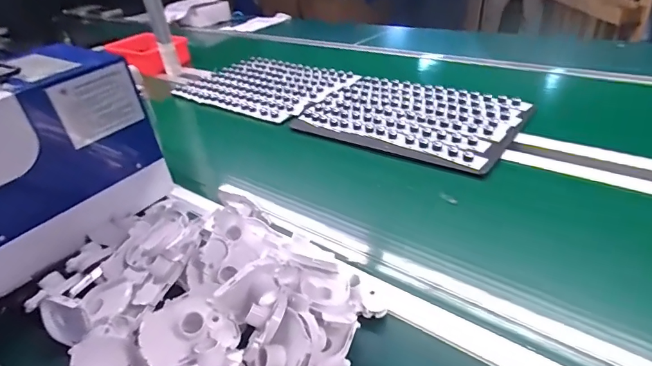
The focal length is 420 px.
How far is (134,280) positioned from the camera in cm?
57.4

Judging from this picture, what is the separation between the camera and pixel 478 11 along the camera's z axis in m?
2.459

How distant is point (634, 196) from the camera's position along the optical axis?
66.7 centimetres

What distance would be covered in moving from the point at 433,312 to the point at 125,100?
1.896 ft

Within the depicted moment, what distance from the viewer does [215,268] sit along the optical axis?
0.551 metres

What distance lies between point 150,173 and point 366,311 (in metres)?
0.459

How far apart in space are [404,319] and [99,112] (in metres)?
0.554

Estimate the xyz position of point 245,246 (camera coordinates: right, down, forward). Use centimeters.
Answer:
(-11.6, 9.2, 61.1)

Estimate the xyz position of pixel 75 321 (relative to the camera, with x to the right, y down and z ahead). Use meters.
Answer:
(-0.309, 0.171, 0.519)

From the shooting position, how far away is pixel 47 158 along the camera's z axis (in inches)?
25.20

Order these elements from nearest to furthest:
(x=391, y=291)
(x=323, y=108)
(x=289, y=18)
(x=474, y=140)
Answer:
(x=391, y=291)
(x=474, y=140)
(x=323, y=108)
(x=289, y=18)

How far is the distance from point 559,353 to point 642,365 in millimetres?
81

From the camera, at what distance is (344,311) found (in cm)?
49.3

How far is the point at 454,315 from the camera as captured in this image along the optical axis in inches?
21.38

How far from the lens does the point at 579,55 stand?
237.3 cm

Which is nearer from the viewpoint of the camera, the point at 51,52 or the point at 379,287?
the point at 379,287

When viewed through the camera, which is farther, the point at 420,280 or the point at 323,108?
the point at 323,108

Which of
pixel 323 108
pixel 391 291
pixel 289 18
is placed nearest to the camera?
pixel 391 291

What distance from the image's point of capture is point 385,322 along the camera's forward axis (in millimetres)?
537

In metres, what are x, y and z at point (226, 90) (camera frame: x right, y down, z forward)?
(-0.287, -0.267, 1.210)

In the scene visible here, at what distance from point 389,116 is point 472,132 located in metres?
0.191

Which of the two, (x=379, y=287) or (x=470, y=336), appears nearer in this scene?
(x=470, y=336)

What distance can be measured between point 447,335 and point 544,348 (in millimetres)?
110
